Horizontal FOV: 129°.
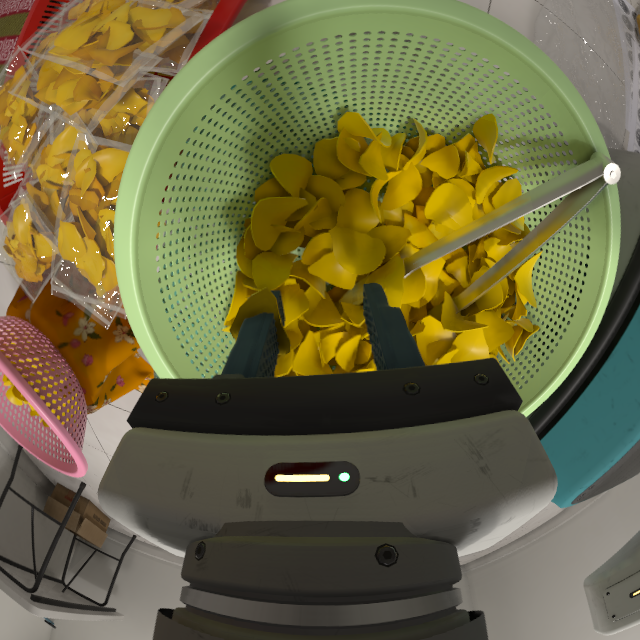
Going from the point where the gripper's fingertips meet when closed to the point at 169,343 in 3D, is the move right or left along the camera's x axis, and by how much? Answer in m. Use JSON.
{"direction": "left", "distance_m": 0.097}

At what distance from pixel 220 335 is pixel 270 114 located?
6.06 inches

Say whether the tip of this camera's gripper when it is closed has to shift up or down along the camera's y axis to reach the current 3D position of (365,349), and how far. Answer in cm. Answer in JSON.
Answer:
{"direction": "down", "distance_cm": 3.3}

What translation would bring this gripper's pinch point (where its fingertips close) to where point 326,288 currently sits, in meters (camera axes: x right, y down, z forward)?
(0.004, -0.016, 0.075)

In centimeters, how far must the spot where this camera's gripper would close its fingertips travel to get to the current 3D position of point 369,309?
3.6

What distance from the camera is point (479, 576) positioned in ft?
5.289

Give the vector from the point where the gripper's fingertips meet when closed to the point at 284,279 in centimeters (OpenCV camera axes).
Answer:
(-2.6, -1.7, 2.5)

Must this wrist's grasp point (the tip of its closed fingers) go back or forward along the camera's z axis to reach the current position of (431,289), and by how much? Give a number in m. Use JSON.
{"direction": "forward", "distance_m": 0.044}

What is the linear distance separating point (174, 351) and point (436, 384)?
157 mm

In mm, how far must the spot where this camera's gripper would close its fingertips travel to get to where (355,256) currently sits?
52

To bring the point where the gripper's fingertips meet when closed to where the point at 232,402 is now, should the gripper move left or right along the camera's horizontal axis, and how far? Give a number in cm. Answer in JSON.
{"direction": "left", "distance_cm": 2.5}

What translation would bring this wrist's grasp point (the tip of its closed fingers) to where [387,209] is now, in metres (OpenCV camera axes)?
(0.046, -0.067, 0.023)

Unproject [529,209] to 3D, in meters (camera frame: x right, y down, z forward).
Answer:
(0.112, -0.059, 0.115)

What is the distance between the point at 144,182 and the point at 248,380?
105mm

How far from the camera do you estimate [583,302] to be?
0.144 m

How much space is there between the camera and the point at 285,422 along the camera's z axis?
6.5 cm

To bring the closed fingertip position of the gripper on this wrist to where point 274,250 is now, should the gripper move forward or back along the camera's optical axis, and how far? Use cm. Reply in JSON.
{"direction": "forward", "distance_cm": 3.6}

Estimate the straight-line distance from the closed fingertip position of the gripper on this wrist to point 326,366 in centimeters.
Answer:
7.4

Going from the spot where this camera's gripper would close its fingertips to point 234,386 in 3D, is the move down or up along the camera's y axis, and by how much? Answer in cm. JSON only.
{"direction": "down", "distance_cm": 2.9}

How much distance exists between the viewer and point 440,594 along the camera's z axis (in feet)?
0.092
